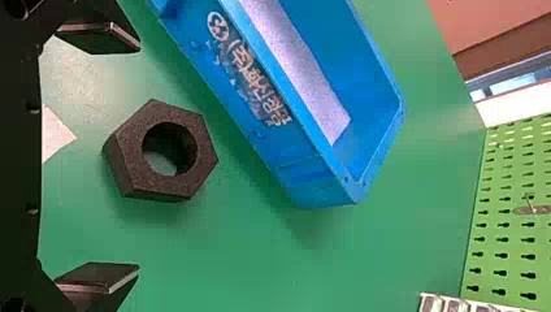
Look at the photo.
Measured in 3D, the distance from the bin near (312,169) to the nut near (161,151) is 172 mm.
Between the spot at pixel (495,199) and the spot at pixel (191,250), the one that comes first in depth is the spot at pixel (191,250).
By my estimate, the bin near (312,169) is 339 mm from the camera.
The spot at pixel (499,66) is at a depth of 2092 mm.
The camera sees the spot at pixel (306,245) at a depth of 401 mm.
The distance between the lens and the nut near (161,151) is 299 mm.
The camera sees the spot at pixel (311,234) at a depth of 411 mm.
In this image, the depth of the spot at pixel (407,191) is roughly 614 mm.
